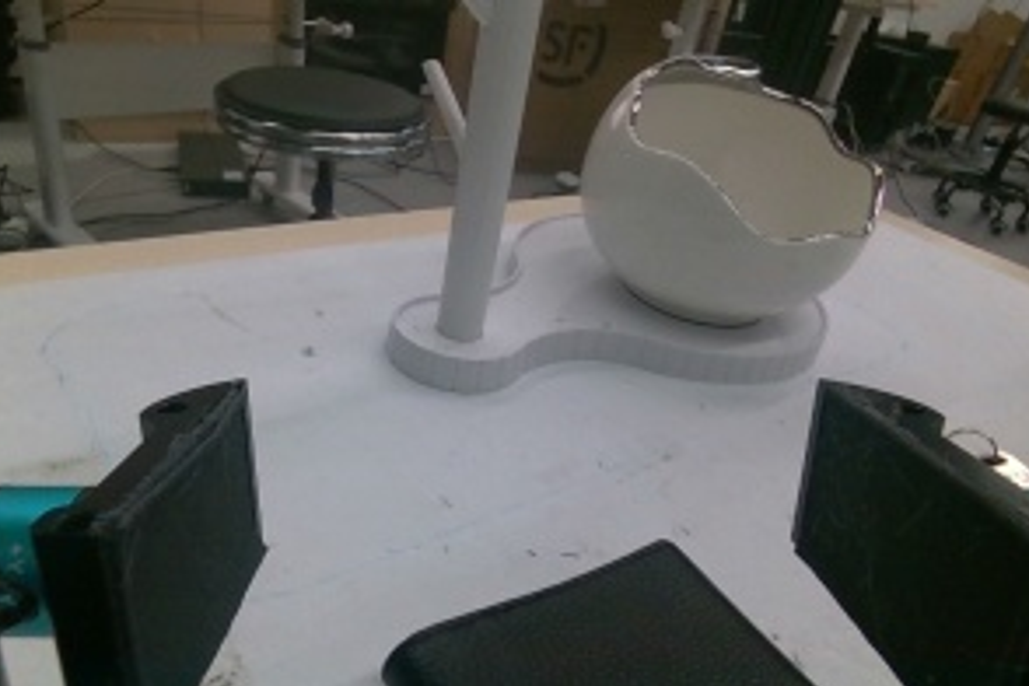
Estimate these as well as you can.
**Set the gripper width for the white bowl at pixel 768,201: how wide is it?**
12.5 centimetres

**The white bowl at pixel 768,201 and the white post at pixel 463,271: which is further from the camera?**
The white bowl

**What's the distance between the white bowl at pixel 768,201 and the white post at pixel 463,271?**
17.8 centimetres

